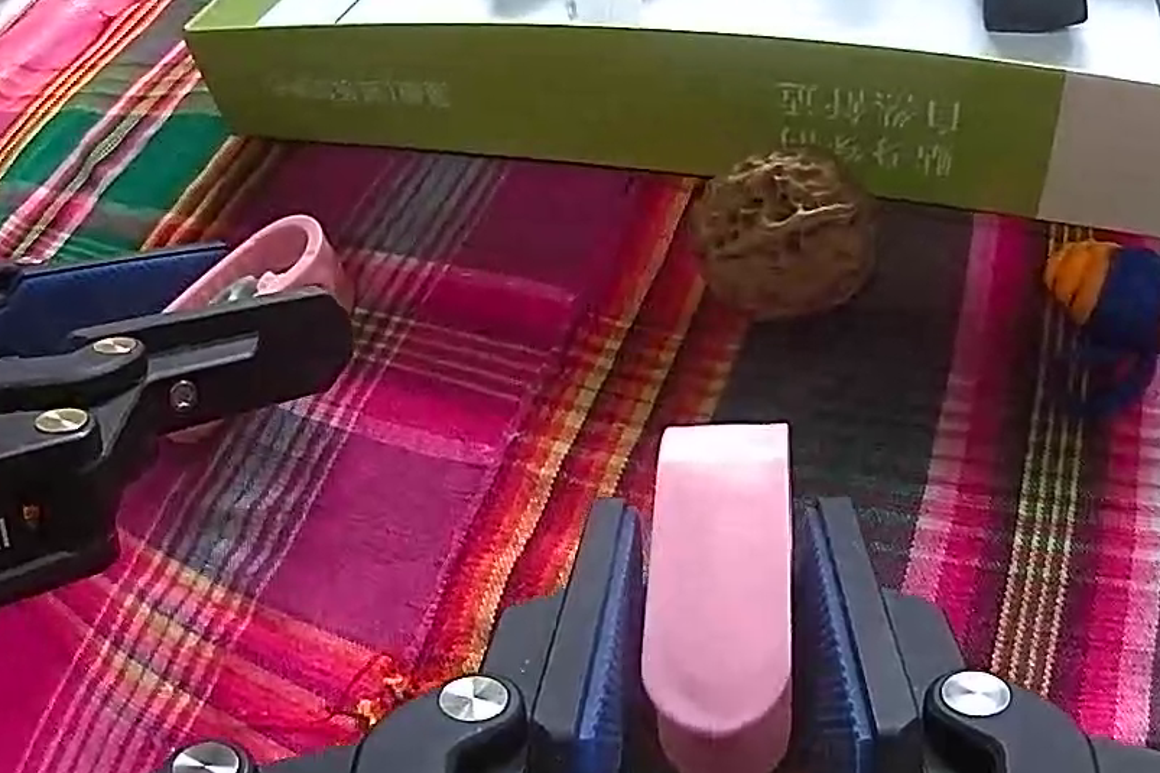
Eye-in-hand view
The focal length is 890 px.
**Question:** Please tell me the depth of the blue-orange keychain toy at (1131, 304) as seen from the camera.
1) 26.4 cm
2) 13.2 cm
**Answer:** 2) 13.2 cm

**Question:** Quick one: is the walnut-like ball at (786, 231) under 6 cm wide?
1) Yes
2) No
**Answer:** 1) Yes

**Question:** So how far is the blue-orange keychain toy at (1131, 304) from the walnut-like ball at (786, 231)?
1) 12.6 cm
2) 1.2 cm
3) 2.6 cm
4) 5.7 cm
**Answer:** 4) 5.7 cm

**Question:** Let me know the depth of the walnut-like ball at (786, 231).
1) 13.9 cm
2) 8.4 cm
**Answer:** 1) 13.9 cm

